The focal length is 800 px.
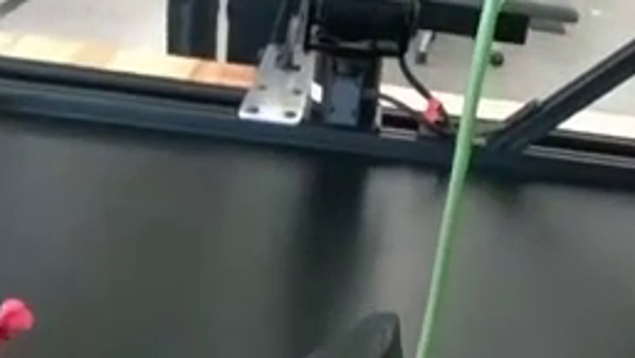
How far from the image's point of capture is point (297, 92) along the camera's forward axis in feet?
2.413

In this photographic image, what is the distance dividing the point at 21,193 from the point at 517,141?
377 mm

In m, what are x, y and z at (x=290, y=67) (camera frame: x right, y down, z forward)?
(-0.022, -0.104, 0.779)

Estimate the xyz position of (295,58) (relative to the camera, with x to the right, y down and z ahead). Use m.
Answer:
(-0.018, -0.117, 0.806)

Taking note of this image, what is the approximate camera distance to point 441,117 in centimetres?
70.9

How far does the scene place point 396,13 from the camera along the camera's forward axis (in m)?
0.617

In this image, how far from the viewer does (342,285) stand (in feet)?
1.686

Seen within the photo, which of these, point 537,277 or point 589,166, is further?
point 589,166

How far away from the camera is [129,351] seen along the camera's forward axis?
17.51 inches

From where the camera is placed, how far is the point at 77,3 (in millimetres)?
3553

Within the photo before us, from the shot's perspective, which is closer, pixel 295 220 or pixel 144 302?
pixel 144 302

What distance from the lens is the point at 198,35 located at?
221.6cm

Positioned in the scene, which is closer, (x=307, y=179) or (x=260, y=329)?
(x=260, y=329)

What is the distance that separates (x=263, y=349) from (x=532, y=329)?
164 millimetres

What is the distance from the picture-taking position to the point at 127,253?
0.529 meters

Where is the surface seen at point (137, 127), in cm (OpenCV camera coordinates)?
(-13.9, -4.1, 69.1)

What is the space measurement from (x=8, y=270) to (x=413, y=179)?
11.67 inches

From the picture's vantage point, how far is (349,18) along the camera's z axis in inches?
24.49

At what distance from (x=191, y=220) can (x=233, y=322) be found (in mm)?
114

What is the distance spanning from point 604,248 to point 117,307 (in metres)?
0.340

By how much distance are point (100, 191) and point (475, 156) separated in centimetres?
29.4
